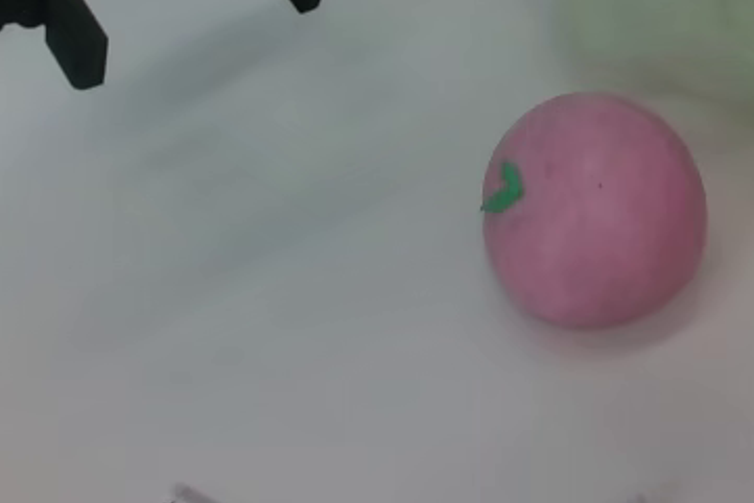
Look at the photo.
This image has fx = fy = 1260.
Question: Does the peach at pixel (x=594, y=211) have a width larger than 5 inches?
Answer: no

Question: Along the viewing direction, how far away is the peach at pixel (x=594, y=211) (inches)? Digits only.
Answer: 13.3

